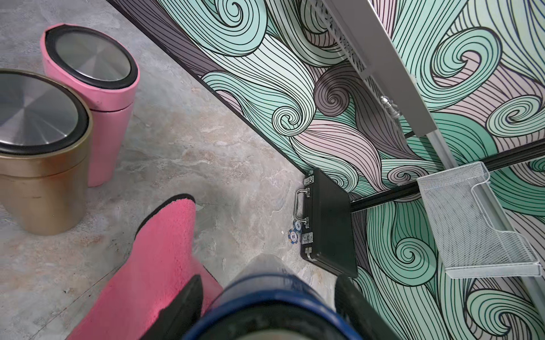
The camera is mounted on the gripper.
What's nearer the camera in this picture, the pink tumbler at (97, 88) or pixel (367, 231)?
That would be the pink tumbler at (97, 88).
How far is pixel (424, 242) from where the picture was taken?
Depth: 0.608 m.
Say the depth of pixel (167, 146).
About 0.413 m.
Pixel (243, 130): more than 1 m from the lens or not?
Nope.
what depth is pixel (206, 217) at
Looks like 0.410 m.
